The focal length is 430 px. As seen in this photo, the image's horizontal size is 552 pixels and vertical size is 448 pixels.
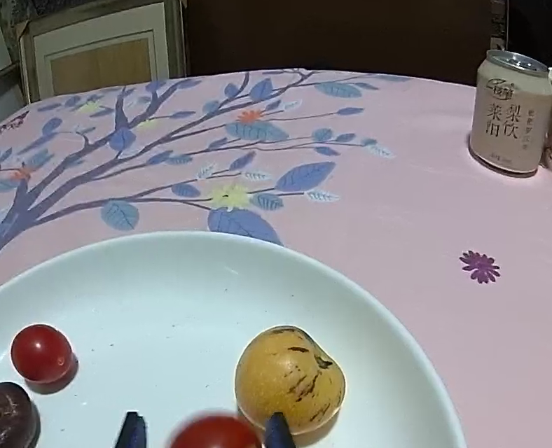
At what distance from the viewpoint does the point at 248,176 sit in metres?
0.331

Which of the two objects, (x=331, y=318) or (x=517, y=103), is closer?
(x=331, y=318)

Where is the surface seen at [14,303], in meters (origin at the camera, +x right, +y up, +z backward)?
(-0.138, -0.037, -0.196)

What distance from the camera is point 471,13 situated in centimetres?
94.9

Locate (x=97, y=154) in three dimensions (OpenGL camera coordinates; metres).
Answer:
(-0.169, 0.073, -0.391)

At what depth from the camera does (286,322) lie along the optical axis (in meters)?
0.195

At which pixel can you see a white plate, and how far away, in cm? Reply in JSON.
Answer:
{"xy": [176, 273], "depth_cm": 21.3}

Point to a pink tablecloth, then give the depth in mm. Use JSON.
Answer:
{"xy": [485, 329], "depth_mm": 204}

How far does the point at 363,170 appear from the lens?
0.326 m

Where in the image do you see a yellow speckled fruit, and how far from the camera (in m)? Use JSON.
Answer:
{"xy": [288, 381], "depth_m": 0.140}

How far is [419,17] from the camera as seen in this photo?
1.003 m

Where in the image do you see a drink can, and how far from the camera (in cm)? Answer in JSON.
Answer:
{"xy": [509, 112], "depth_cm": 29.2}

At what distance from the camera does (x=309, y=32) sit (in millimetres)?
1105

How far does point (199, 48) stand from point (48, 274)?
3.721 ft

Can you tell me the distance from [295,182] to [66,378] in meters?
0.207

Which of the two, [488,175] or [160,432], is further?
[488,175]

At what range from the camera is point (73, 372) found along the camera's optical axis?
18.6cm

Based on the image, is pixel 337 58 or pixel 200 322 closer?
pixel 200 322

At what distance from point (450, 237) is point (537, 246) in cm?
6.5

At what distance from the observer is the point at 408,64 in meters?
1.076

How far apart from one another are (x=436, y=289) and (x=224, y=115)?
0.283 m
